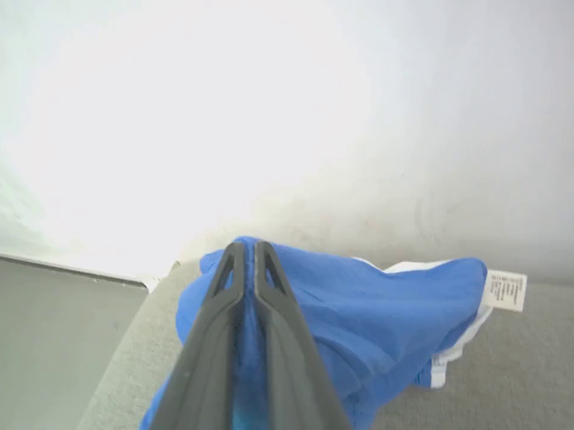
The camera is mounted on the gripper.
1. What distance separates the small white label at (505, 290) from the camera?
about 22.4 cm
2. I wonder if the spot at pixel (341, 95) is further away from the camera than the spot at pixel (12, 96). Write 1 for yes and 0 for no.
0
3. From this vantage point, how far off is the spot at pixel (6, 31)?
about 30.5 cm
4. Along the viewing direction, how far away is the spot at pixel (494, 61)?
about 23.4 cm
5. What is the distance between the small white label at (505, 290) and the spot at pixel (341, 95), measured point to point?
about 21.0 cm
6. Between the spot at pixel (507, 111) and the spot at pixel (6, 31), what's the distance?
about 52.7 cm
